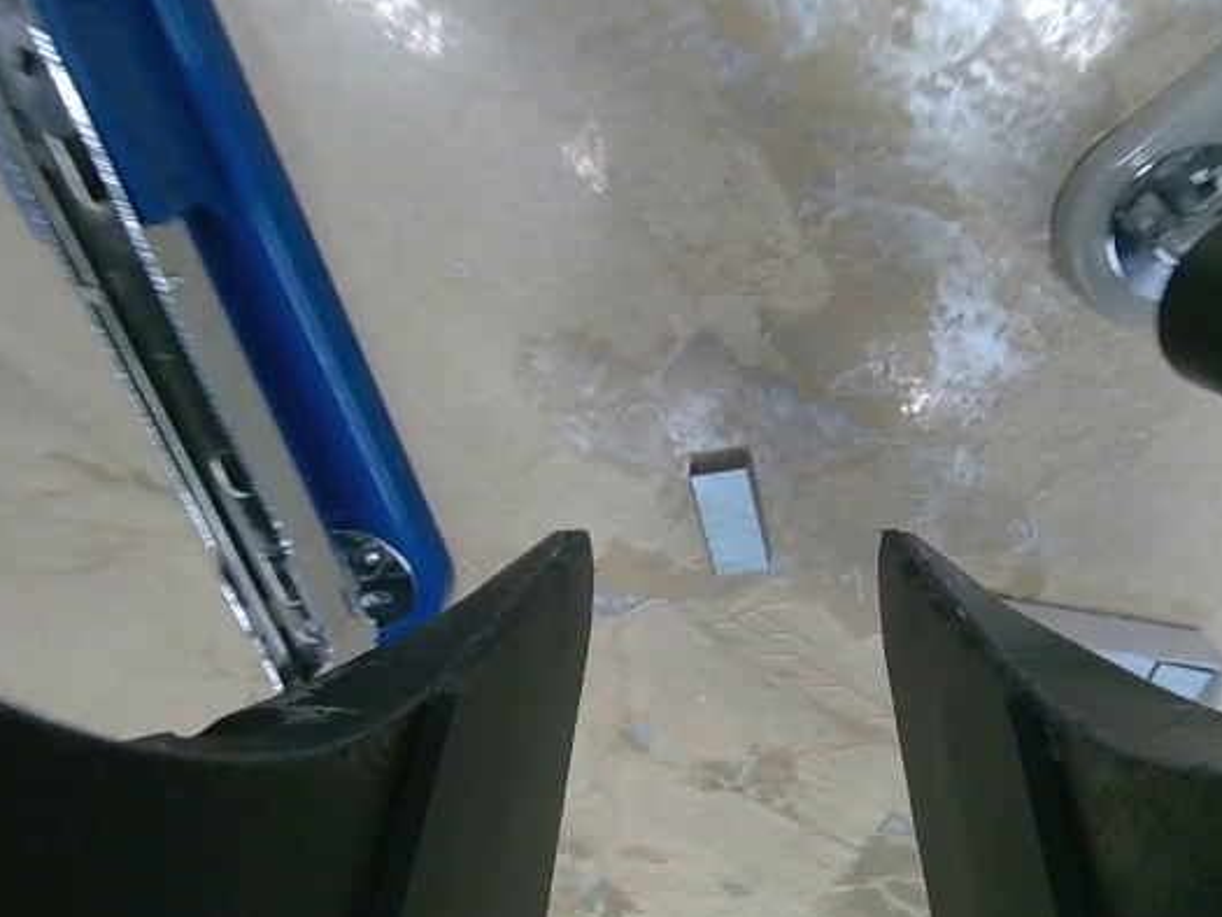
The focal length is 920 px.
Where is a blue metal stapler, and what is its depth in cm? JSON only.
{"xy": [122, 124], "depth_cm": 13.8}
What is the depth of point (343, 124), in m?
0.161
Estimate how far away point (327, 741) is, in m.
0.065
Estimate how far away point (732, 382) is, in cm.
18.5
